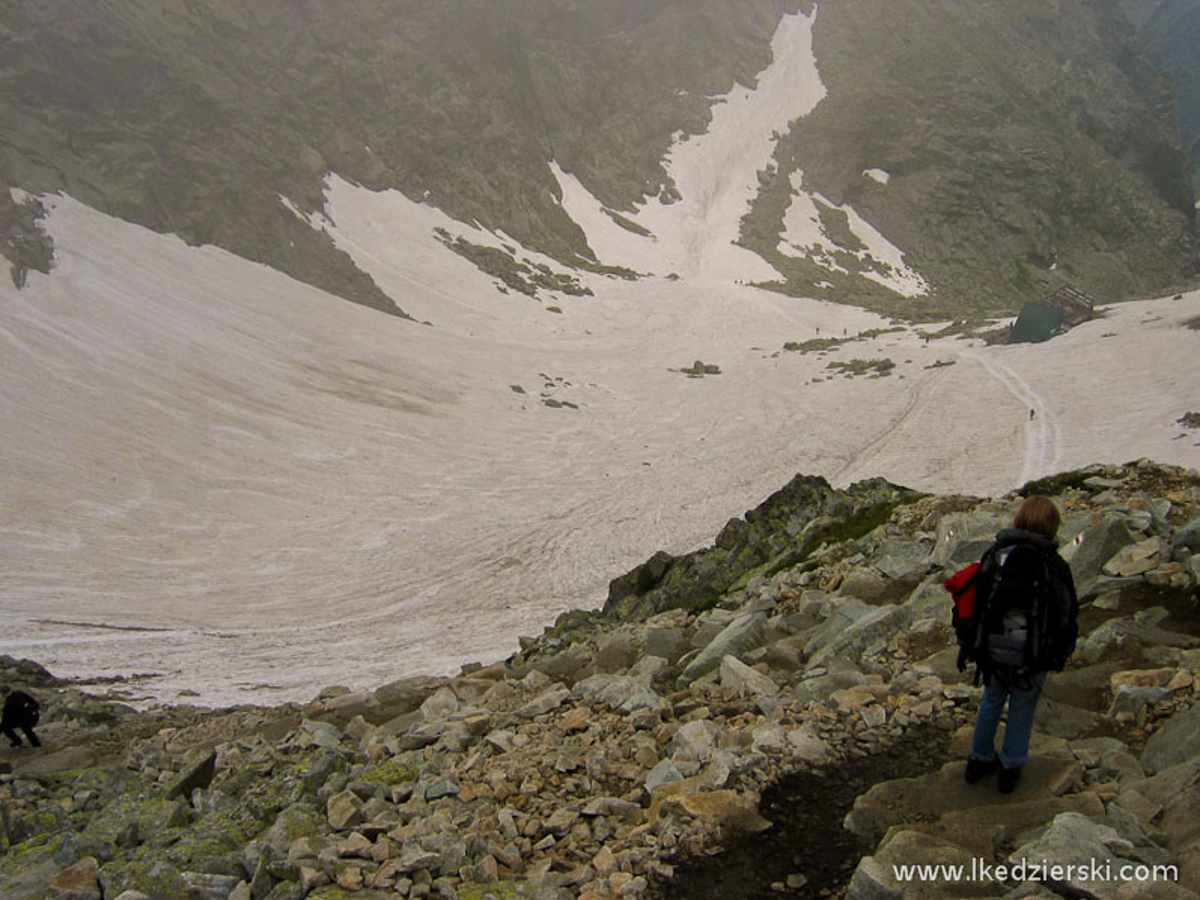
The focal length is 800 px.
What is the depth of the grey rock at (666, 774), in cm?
751.6
